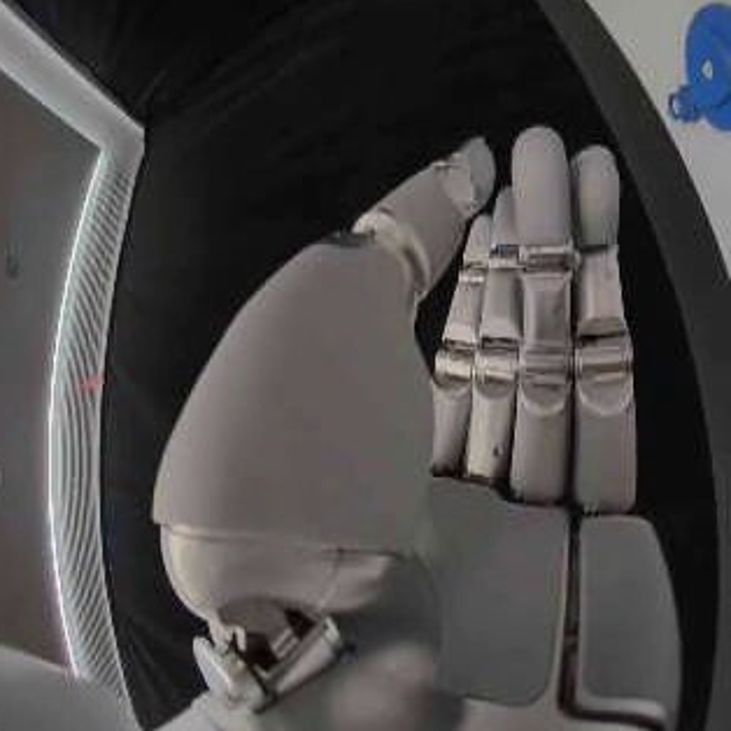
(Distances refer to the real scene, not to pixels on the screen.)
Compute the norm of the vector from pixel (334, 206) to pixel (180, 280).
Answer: about 0.689 m
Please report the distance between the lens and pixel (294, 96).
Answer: about 0.863 m
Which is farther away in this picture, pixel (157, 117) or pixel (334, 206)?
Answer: pixel (157, 117)
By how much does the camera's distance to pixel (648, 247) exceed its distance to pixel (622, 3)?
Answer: about 0.235 m
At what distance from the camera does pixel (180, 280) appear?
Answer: about 1.067 m
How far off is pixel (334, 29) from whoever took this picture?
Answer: about 0.812 m
